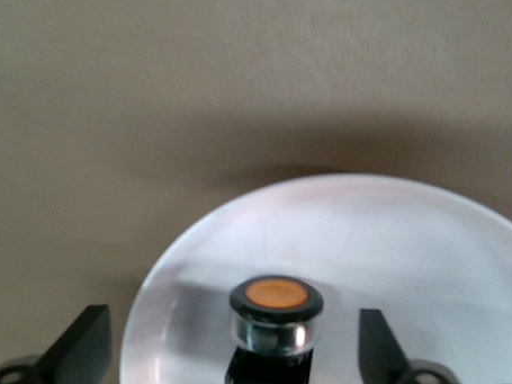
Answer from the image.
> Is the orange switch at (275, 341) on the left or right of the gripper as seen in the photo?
I'd say right.
